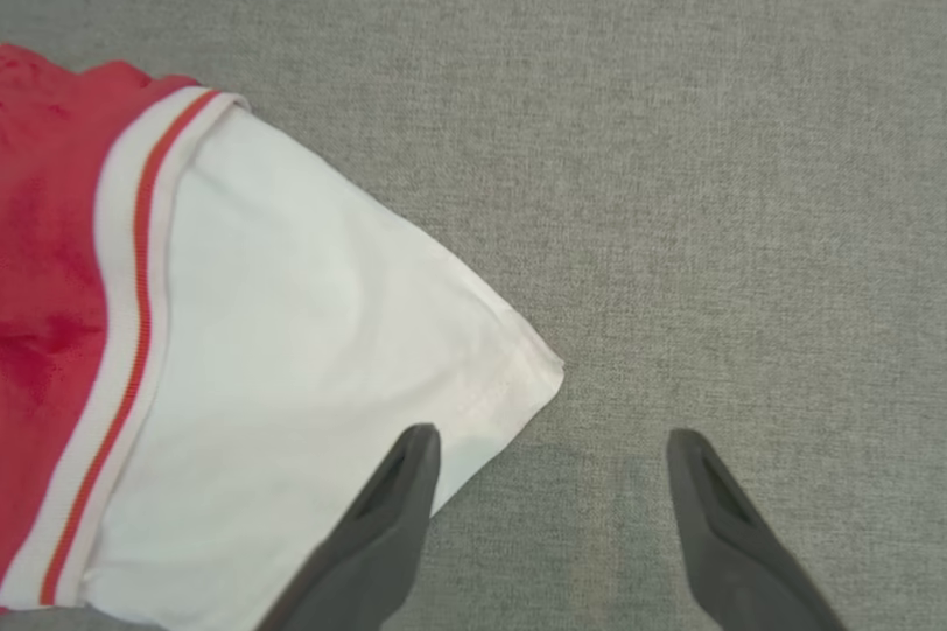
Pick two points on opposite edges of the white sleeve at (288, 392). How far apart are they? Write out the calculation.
Physical span: about 12.9 cm
Endpoints: (127, 619), (409, 224)
Span in pixels = sqrt((409 - 127)^2 + (619 - 224)^2) = 485 px
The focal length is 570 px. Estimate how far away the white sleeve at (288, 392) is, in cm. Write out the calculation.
Distance = focal length * physical span / span in pixels = 570 * 12.9 / 485 = 15.2 cm
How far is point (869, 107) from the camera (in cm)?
17.7
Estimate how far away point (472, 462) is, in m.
0.156
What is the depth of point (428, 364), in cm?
15.6
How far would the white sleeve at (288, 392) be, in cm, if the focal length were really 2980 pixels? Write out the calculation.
Distance = focal length * physical span / span in pixels = 2980 * 12.9 / 485 = 79.3 cm
